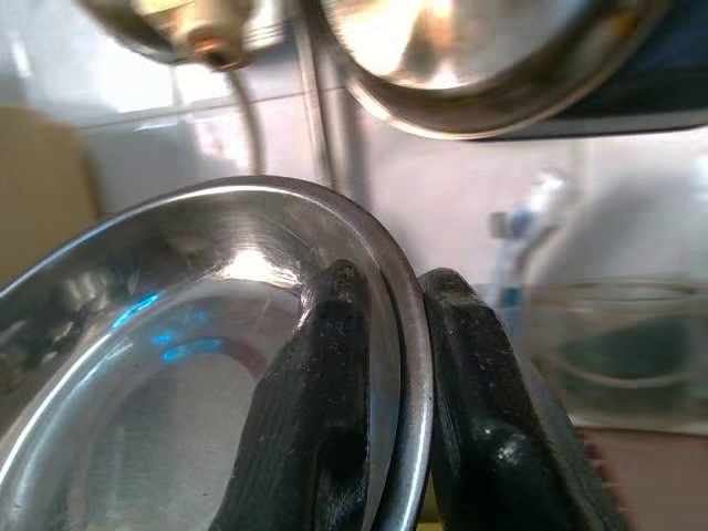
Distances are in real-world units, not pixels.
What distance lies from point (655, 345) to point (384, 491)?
0.30 meters

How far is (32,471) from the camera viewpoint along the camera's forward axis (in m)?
0.14

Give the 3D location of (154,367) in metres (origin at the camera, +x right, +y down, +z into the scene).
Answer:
(-0.072, 0.040, 0.160)

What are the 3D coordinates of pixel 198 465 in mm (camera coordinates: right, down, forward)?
(-45, 61, 129)

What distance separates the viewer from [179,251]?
170mm

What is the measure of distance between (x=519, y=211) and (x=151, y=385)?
0.27m

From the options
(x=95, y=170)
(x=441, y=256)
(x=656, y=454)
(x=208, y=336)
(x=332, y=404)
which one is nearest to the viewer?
(x=332, y=404)

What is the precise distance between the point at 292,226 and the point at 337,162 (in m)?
0.29

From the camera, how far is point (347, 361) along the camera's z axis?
66 mm

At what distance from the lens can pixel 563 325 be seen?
1.046 feet

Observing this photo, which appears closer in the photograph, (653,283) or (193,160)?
(653,283)

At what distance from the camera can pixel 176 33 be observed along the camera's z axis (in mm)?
236

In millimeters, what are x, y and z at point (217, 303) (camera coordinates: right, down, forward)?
(-51, 18, 167)

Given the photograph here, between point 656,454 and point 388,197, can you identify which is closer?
point 656,454

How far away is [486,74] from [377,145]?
0.440ft

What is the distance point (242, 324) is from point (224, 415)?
3.3cm

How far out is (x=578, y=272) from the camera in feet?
1.31

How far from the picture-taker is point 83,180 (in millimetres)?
483

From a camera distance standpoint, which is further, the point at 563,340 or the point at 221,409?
the point at 563,340

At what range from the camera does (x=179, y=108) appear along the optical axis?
473 millimetres

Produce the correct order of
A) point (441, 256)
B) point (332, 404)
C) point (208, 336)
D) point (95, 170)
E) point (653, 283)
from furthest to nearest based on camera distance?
point (95, 170) > point (441, 256) > point (653, 283) > point (208, 336) > point (332, 404)

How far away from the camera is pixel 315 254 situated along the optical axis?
0.14 meters

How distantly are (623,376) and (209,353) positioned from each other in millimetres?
276
